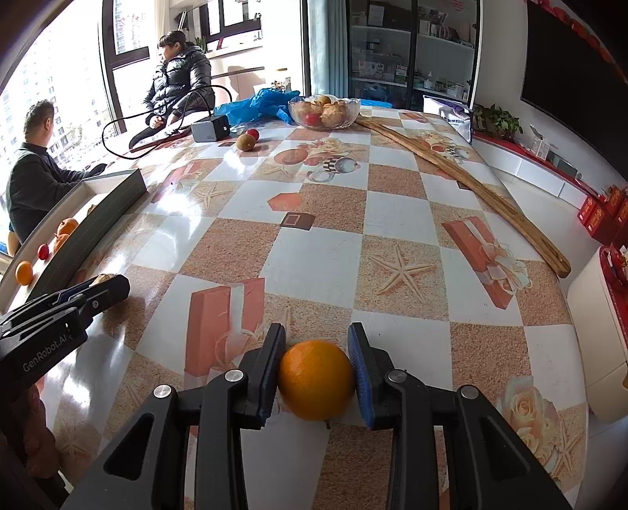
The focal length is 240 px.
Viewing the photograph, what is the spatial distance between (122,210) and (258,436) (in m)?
0.291

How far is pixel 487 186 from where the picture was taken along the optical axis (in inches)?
9.20

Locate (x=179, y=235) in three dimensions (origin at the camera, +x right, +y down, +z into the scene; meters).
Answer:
(-0.121, -0.029, 0.188)

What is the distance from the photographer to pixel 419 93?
1.278 m

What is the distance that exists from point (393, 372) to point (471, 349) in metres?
0.076

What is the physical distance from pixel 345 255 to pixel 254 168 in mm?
173

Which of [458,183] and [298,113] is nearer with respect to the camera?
[458,183]

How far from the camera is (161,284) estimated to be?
154 millimetres

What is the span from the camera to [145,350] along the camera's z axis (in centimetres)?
11.9

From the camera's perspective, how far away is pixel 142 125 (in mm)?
1008

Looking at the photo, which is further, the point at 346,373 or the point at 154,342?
the point at 154,342

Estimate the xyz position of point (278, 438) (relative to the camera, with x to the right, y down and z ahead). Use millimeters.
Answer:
(-18, 80, 93)

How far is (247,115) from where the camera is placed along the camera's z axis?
391 millimetres

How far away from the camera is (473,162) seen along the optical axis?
11.03 inches

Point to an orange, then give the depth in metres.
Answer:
(316, 378), 0.086 metres

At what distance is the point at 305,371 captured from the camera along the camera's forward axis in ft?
0.287

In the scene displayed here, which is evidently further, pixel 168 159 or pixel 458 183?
pixel 168 159

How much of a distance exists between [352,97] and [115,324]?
6.163 ft
